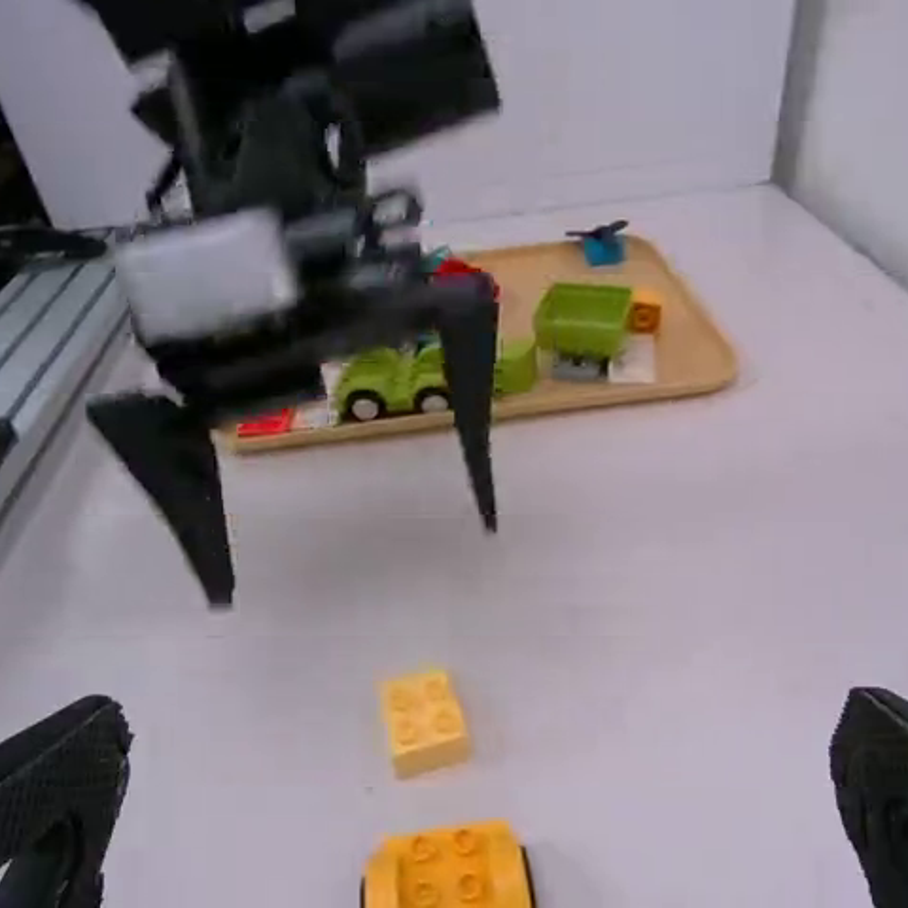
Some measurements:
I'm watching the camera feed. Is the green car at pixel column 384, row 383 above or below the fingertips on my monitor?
above
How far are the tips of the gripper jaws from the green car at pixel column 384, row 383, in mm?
428 millimetres
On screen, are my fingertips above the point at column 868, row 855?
yes
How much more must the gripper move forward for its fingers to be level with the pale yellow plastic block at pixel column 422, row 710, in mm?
170 millimetres
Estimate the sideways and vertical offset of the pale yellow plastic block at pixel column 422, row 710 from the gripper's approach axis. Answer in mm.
left by 26 millimetres, down by 162 millimetres
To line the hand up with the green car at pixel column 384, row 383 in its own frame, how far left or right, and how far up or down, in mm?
left by 68 millimetres, down by 100 millimetres
